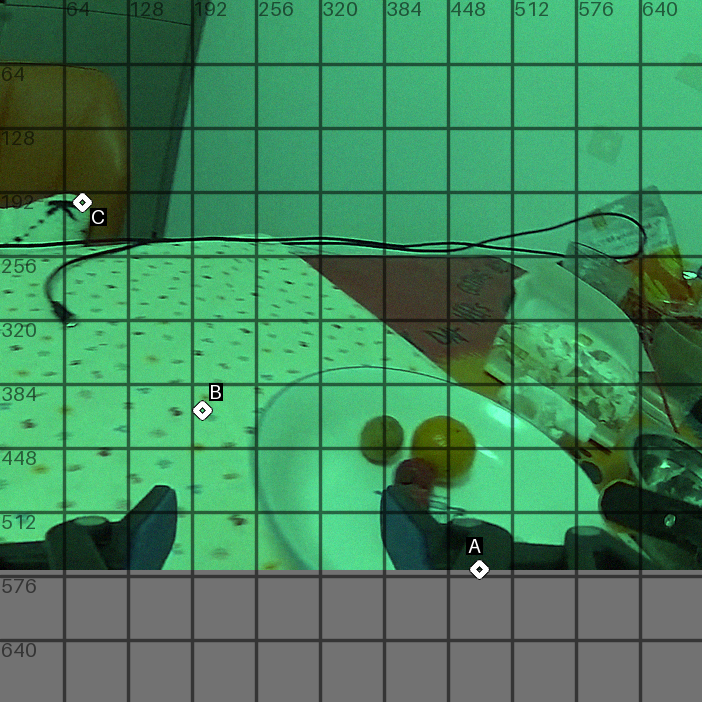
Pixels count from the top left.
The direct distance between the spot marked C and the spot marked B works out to 53.9 cm.
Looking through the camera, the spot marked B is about 31.5 cm away.
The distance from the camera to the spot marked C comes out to 71.9 cm.
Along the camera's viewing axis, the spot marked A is 8.1 cm out.
